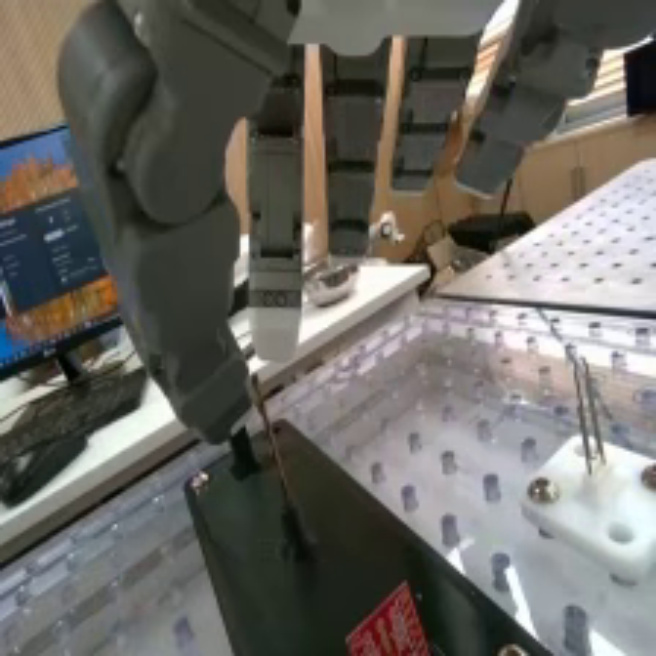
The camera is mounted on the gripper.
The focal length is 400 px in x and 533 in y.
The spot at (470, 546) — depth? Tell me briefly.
Roughly 14.7 cm.
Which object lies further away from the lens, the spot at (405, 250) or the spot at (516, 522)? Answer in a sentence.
The spot at (405, 250) sits farther back.
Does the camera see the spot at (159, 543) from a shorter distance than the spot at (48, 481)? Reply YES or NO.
YES.
